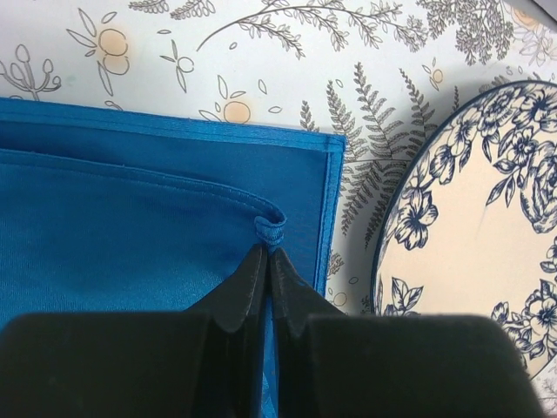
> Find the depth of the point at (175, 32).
14.5 centimeters
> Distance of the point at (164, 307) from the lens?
15.6 centimeters
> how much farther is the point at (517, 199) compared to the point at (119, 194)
8.7 centimeters
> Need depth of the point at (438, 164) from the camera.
19.7 centimeters
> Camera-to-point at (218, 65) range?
15.4 centimeters
